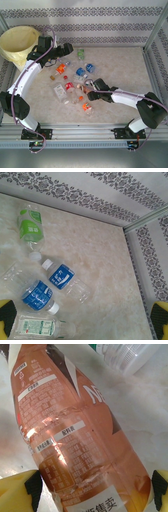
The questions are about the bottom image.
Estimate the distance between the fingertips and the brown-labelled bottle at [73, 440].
1.2 in
